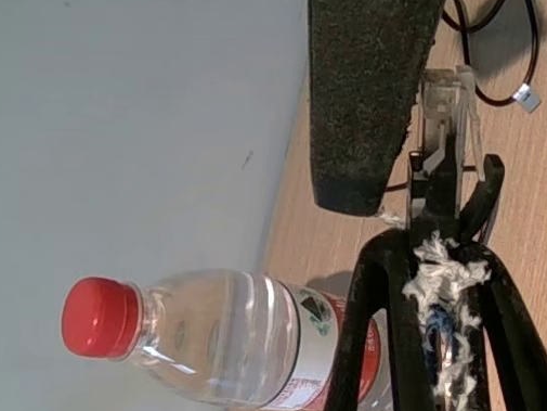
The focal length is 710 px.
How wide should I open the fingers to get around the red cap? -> 3.2 cm
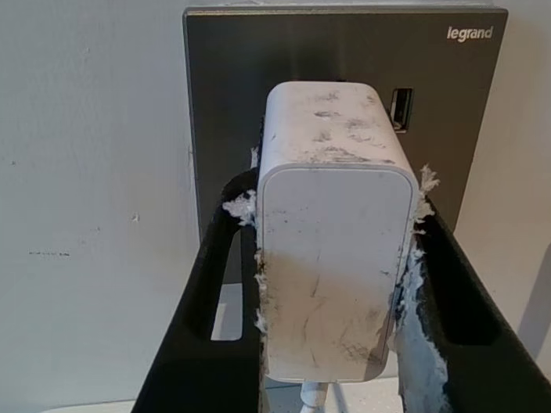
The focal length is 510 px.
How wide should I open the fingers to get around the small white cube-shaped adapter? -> 2.9 cm
